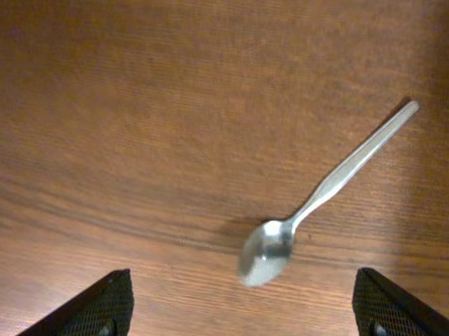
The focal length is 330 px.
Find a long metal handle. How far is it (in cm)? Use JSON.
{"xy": [339, 177], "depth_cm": 19.1}
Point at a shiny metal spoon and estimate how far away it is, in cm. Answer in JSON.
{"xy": [265, 255], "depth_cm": 19.6}
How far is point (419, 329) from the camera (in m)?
0.06
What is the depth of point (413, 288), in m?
0.19
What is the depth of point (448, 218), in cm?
19.1
